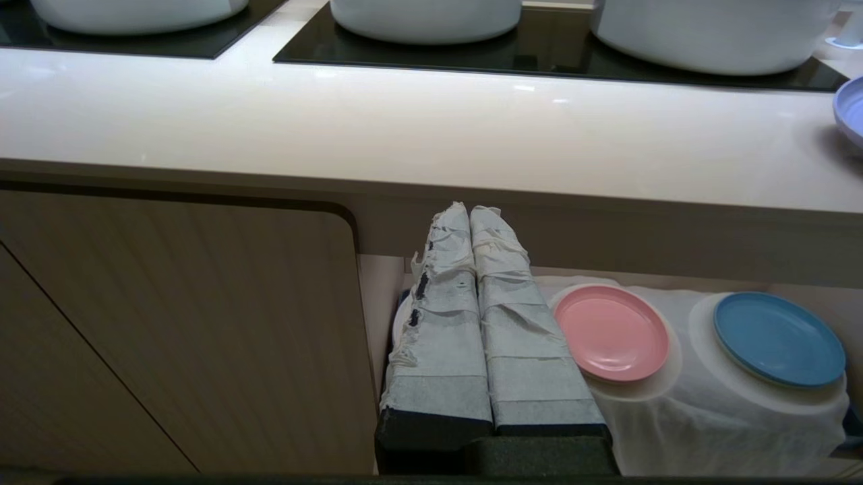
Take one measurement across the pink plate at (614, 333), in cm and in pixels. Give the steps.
Physical size: about 19.3 cm
Edge pixels: (594, 285), (635, 380)
Size in pixels = sqrt((635 - 594)^2 + (380 - 285)^2) = 103 px
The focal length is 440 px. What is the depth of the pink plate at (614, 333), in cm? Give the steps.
Depth = focal length * physical size / size in pixels = 440 * 19.3 / 103 = 82.4 cm
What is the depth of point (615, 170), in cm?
44.2
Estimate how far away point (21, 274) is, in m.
0.539
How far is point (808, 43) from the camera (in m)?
0.590
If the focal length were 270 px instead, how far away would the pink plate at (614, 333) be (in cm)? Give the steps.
Depth = focal length * physical size / size in pixels = 270 * 19.3 / 103 = 50.6 cm
